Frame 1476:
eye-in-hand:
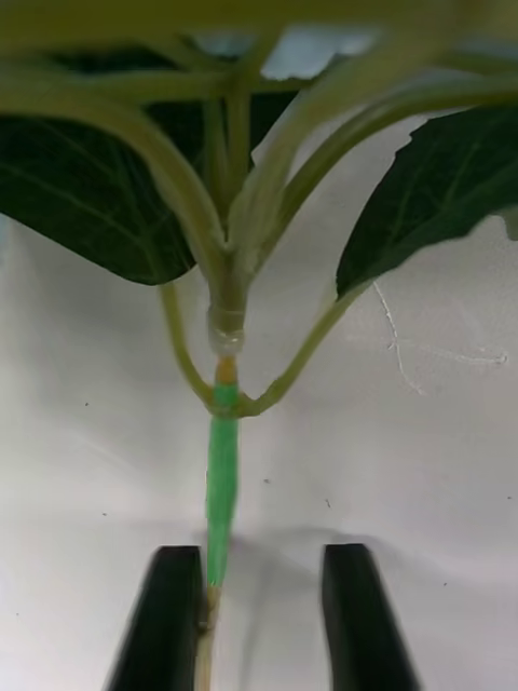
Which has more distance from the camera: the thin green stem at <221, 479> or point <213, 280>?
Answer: Between point <213, 280> and the thin green stem at <221, 479>, the more distant from the lens is the thin green stem at <221, 479>.
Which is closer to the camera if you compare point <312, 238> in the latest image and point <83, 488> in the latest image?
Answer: Depth-wise, of point <312, 238> in the latest image and point <83, 488> in the latest image, the nearer is point <312, 238> in the latest image.
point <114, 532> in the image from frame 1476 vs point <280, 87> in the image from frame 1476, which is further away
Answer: Checking point <114, 532> in the image from frame 1476 against point <280, 87> in the image from frame 1476, the farther from the camera turns out to be point <114, 532> in the image from frame 1476.
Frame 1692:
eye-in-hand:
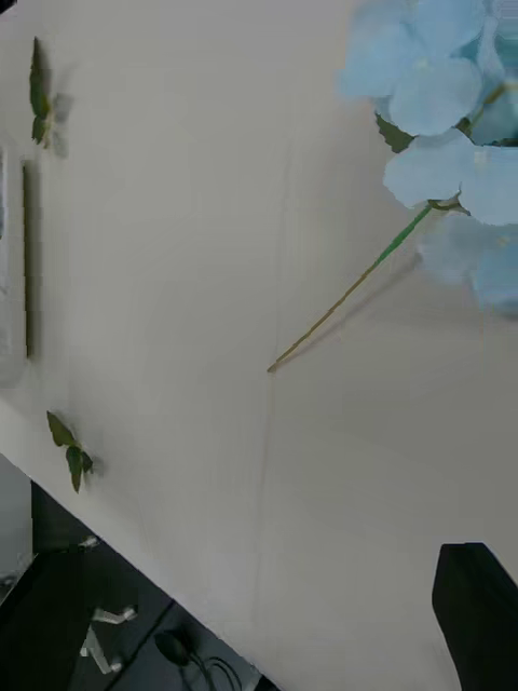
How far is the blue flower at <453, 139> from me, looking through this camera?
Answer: The distance from the camera to the blue flower at <453, 139> is 172 millimetres.
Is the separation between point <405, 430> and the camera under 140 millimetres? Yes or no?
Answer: no
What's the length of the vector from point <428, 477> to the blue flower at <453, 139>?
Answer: The estimated distance from the blue flower at <453, 139> to point <428, 477> is 209 millimetres.
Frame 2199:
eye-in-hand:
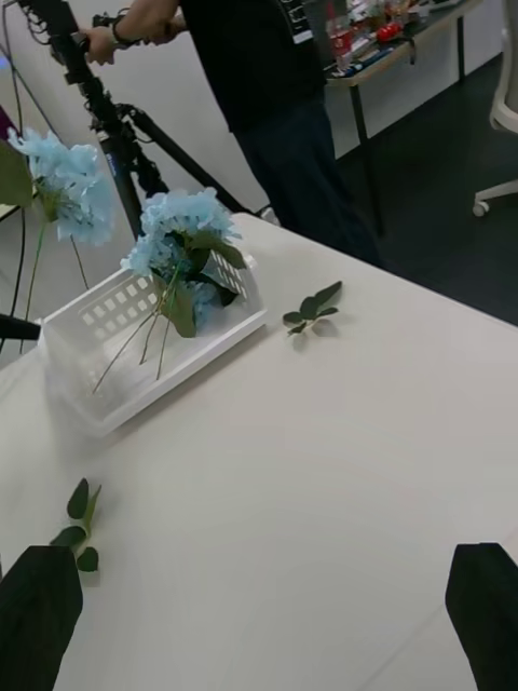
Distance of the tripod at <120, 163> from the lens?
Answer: The tripod at <120, 163> lies at roughly 1097 millimetres from the camera.
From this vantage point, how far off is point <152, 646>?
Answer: The estimated depth of point <152, 646> from the camera is 438 millimetres.
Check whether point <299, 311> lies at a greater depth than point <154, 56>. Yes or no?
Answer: no
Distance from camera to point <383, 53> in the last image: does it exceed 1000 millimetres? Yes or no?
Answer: yes
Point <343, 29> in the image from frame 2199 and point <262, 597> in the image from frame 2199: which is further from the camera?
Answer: Given point <343, 29> in the image from frame 2199 and point <262, 597> in the image from frame 2199, the farther one from the lens is point <343, 29> in the image from frame 2199.
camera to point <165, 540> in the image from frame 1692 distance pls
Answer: Point <165, 540> in the image from frame 1692 lies at roughly 491 millimetres from the camera.
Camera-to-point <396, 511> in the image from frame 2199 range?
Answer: Point <396, 511> in the image from frame 2199 lies at roughly 445 millimetres from the camera.
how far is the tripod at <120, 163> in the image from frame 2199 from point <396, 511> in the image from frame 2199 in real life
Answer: The distance from point <396, 511> in the image from frame 2199 to the tripod at <120, 163> in the image from frame 2199 is 1047 millimetres.
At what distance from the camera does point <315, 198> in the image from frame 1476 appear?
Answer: From where the picture was taken, point <315, 198> in the image from frame 1476 is about 73 millimetres away.
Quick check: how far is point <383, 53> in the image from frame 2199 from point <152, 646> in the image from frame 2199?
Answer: Taking depth into account, point <383, 53> in the image from frame 2199 and point <152, 646> in the image from frame 2199 are 1972 millimetres apart.
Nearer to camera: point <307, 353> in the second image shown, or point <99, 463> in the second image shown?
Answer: Comparing point <307, 353> in the second image shown and point <99, 463> in the second image shown, the smaller distance from the camera belongs to point <307, 353> in the second image shown.
